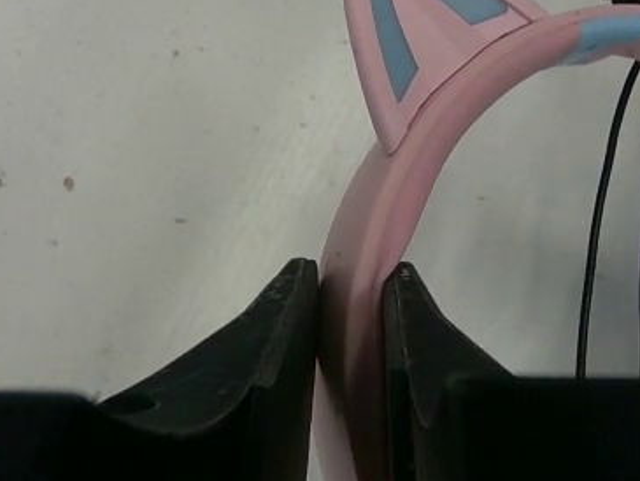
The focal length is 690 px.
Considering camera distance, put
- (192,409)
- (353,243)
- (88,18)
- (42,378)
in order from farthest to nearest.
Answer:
1. (88,18)
2. (42,378)
3. (353,243)
4. (192,409)

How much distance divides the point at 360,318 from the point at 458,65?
0.183 ft

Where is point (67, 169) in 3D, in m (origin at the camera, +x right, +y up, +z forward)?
(-0.104, 0.030, 0.290)

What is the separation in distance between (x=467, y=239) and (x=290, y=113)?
9.6 cm

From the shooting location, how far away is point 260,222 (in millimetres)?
294

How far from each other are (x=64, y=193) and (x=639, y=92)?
10.48 inches

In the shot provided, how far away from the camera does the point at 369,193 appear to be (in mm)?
135

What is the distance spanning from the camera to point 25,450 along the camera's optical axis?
35 mm

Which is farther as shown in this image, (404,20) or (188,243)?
(188,243)

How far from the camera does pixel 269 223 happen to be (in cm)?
29.4

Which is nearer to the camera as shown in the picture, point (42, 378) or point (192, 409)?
point (192, 409)

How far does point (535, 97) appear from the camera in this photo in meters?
0.312

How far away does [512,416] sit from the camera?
1.33 inches

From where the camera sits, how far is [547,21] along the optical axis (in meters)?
0.145

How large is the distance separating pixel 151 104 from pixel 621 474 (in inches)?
11.31

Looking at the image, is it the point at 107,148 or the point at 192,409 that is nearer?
the point at 192,409

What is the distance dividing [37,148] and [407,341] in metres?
0.238

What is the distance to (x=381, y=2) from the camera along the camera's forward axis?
0.137m

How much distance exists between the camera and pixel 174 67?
0.984 ft

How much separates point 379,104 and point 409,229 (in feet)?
0.082

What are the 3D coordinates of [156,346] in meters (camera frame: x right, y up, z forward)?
(-0.065, -0.042, 0.283)

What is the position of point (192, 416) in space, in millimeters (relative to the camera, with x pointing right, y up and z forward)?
(-13, -17, 71)

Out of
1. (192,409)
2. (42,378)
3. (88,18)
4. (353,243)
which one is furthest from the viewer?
(88,18)
